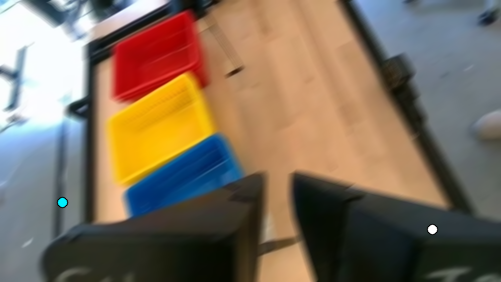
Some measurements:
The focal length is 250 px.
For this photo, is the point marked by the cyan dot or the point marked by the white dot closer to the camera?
The point marked by the white dot.

